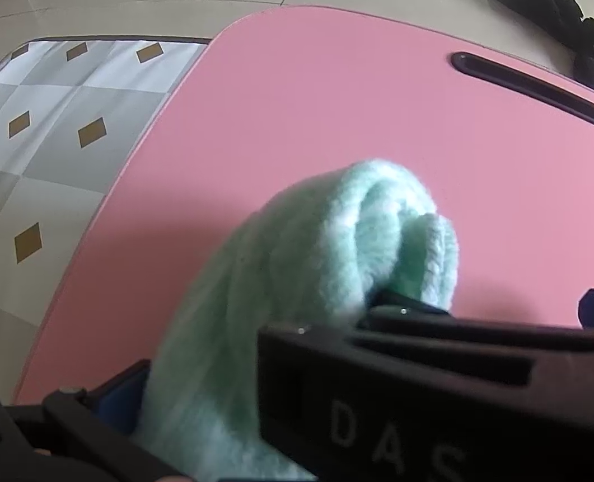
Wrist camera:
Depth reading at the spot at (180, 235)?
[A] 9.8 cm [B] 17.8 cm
B

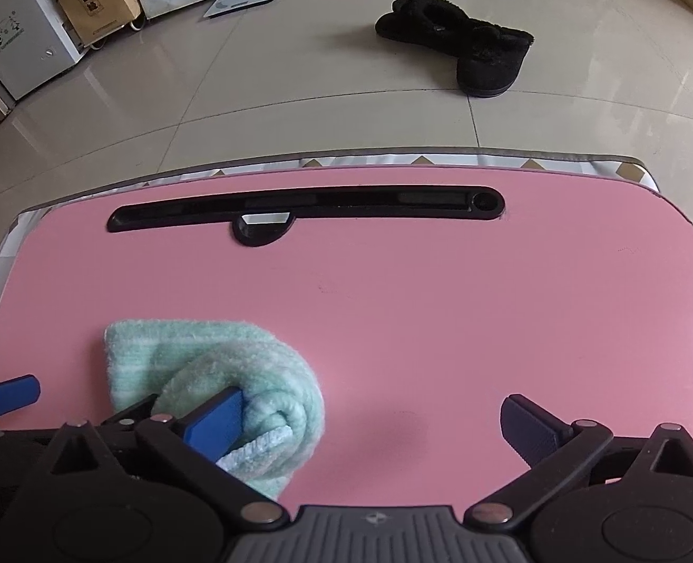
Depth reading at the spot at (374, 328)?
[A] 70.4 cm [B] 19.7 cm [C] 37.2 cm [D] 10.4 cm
B

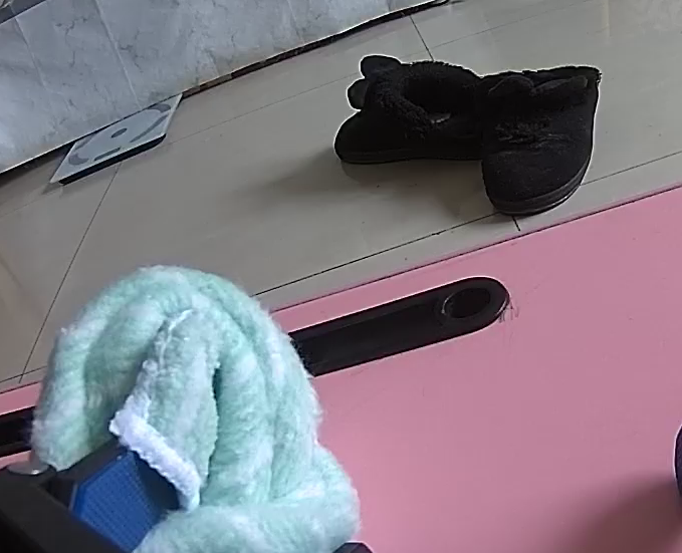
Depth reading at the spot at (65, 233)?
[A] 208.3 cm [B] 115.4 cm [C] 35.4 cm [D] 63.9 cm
B

